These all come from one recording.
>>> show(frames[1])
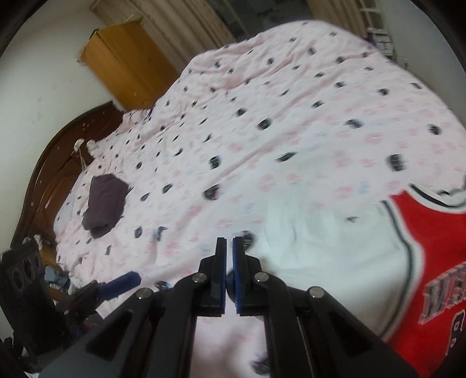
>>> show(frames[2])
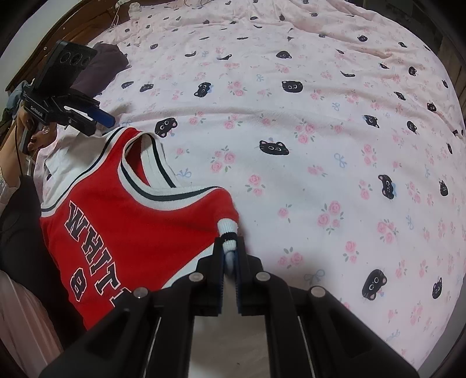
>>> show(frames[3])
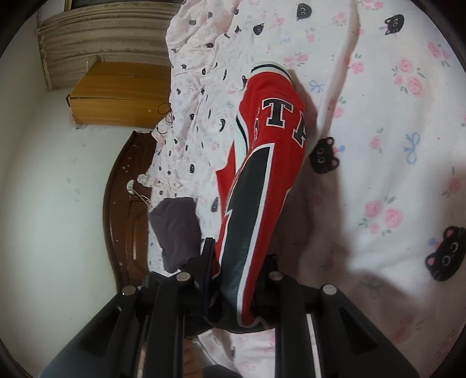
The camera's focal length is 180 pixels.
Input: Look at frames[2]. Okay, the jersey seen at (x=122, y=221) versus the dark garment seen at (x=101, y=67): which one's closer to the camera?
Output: That would be the jersey.
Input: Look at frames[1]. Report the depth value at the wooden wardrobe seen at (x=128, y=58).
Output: Close to 46.1 inches.
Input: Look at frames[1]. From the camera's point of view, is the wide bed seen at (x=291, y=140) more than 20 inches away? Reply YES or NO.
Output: NO.
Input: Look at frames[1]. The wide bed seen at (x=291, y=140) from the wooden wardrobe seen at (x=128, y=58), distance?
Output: Looks like 74.4 inches.
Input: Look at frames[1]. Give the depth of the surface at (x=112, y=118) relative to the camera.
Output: I'd say 57.1 inches.
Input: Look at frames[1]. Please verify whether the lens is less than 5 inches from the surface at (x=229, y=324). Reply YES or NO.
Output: NO.
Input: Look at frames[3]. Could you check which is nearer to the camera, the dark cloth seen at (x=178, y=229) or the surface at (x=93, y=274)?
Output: It looks like the dark cloth seen at (x=178, y=229) is nearer.
